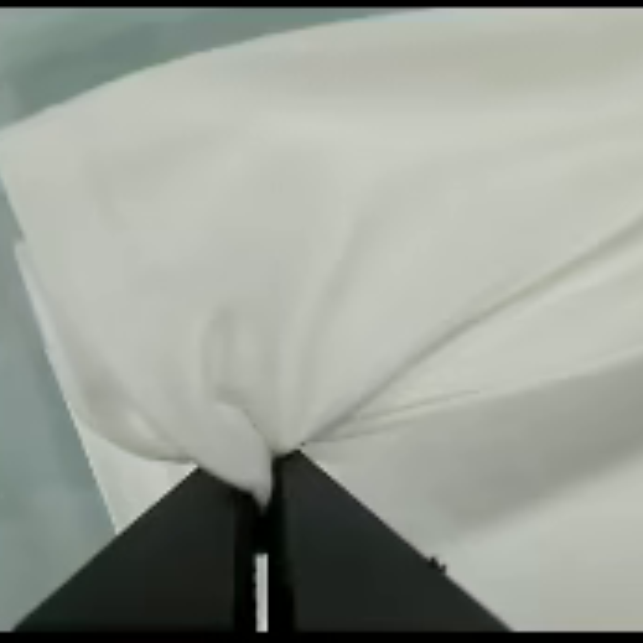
Camera-to-spot at (120, 42) range? Reply in plain English. Roughly 9.2 inches from the viewpoint.
From where this photo was taken, how far away is the spot at (13, 395)? Reply in plain English. It's about 9.1 inches away.
Find the depth of the spot at (120, 68). Reply in plain English. Roughly 9.2 inches.
What is the distance between the camera and the spot at (42, 399)? Reply in plain English. 9.2 inches from the camera.
Camera-to-spot at (83, 451) range? Reply in plain English. That's 9.2 inches.
dist the spot at (120, 42) to the spot at (120, 68)? Reply in plain English. Roughly 0.3 inches.
Find the depth of the spot at (57, 392). Reply in plain English. Depth: 9.2 inches.
